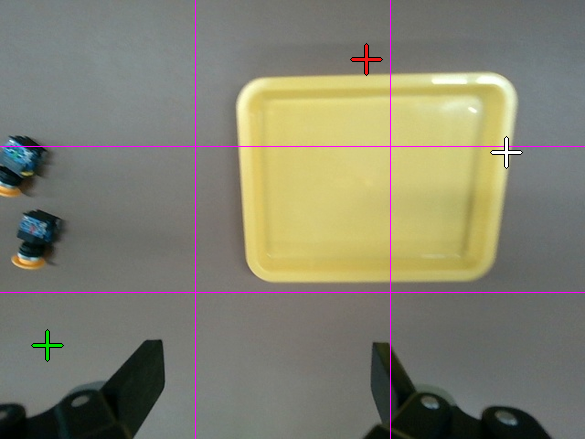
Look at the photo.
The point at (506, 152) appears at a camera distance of 43.4 cm.
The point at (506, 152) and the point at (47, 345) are 72.8 cm apart.
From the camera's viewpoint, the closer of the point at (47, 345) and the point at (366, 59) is the point at (366, 59).
